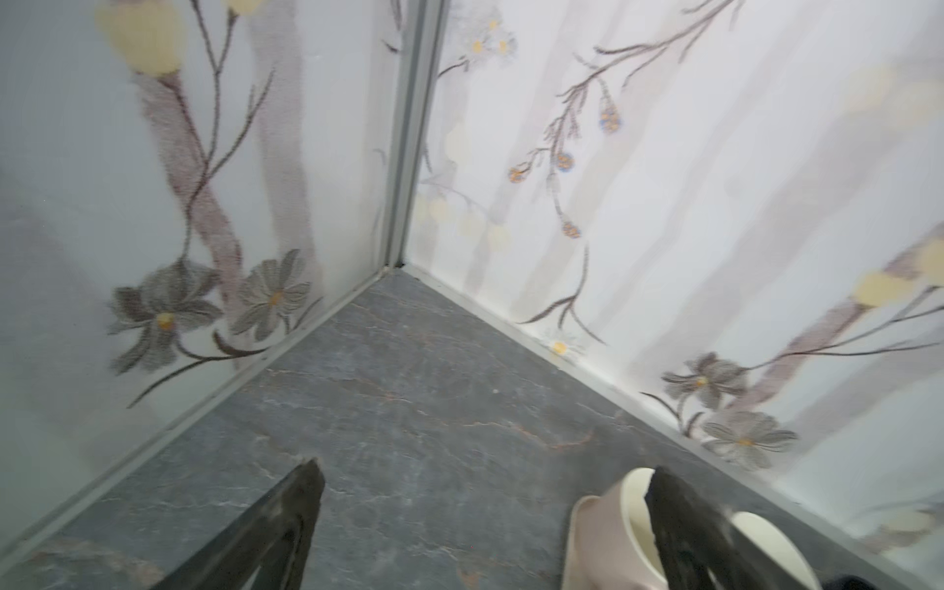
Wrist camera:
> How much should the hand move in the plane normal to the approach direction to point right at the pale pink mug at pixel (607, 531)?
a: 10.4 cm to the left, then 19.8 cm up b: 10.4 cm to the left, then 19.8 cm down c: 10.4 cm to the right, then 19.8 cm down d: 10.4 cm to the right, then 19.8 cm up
c
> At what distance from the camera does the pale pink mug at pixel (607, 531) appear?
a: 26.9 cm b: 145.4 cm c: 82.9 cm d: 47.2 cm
a
